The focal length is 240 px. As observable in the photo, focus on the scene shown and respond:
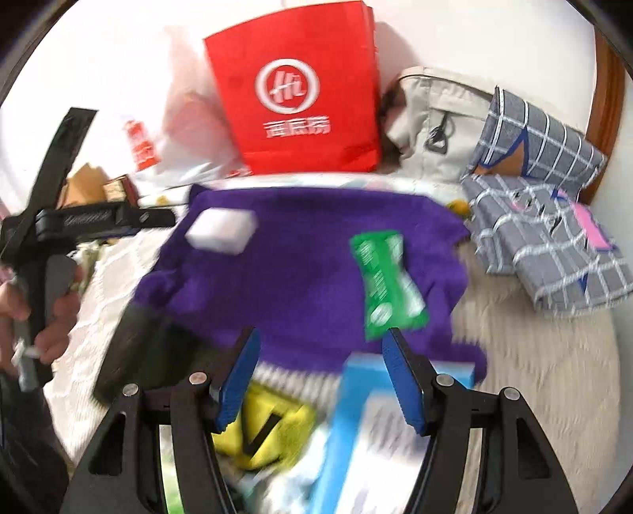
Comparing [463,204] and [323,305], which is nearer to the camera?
[323,305]

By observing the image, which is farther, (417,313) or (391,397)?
(417,313)

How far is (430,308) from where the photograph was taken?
0.638 ft

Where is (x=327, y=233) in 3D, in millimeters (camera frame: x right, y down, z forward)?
(7, -42, 289)

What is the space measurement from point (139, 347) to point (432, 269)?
27.3 cm

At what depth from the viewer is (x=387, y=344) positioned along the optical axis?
106 millimetres

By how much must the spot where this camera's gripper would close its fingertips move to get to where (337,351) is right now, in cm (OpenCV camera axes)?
(1.2, 3.3, 6.7)

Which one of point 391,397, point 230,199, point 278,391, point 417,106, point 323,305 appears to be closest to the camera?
point 391,397

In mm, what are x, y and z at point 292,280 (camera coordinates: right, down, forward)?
(-30, 12, 256)

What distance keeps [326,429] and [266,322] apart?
0.116 meters

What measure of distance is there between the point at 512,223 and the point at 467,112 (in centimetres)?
15.7

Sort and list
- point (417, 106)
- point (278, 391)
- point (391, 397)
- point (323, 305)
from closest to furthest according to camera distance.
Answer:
point (391, 397), point (278, 391), point (323, 305), point (417, 106)

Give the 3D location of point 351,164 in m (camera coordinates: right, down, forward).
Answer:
(0.045, -0.158, 0.341)

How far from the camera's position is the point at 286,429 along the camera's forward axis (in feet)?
0.485

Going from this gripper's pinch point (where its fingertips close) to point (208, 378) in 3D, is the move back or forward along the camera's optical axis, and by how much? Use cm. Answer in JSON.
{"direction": "back", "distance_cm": 5.9}

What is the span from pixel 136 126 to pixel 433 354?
516 millimetres

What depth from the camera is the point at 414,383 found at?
0.072 m

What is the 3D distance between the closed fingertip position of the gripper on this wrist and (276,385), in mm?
104

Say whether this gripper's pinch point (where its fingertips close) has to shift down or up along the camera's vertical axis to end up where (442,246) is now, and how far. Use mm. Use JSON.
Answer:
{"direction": "up", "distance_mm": 58}

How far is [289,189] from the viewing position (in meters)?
0.306

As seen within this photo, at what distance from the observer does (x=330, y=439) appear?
0.389ft

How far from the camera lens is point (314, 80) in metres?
0.245

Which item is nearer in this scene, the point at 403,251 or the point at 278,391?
the point at 278,391

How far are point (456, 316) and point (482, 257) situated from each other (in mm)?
76

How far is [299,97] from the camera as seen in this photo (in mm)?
270

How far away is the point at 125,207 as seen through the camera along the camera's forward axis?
0.116 meters
